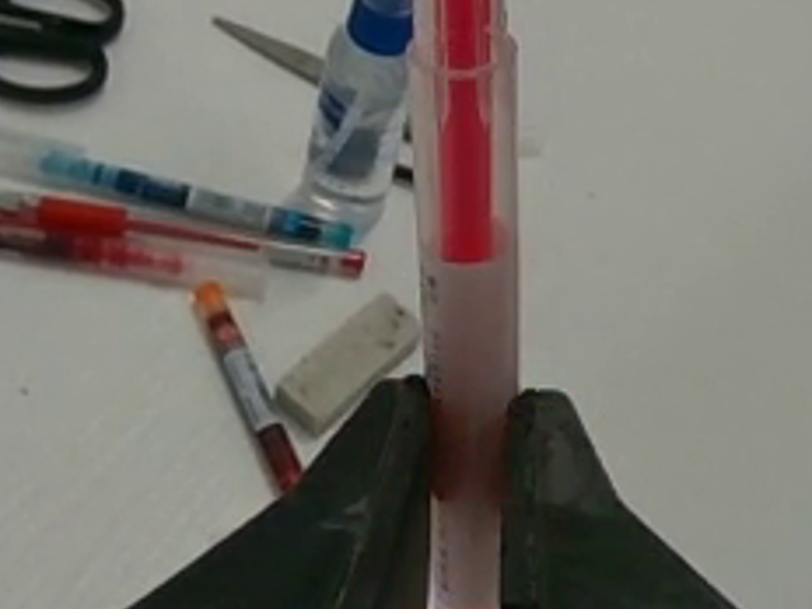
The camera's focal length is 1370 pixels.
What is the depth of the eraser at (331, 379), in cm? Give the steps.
True size ≈ 5.6 cm
Opposite edges: (289, 419), (406, 309)
Size in pixels = sqrt((406 - 289)^2 + (419 - 309)^2) = 161 px
Distance = focal length * true size / size in pixels = 1370 * 5.6 / 161 = 47.7 cm
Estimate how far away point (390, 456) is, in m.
0.12
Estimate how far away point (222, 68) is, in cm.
52.5
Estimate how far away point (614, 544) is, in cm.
9.7
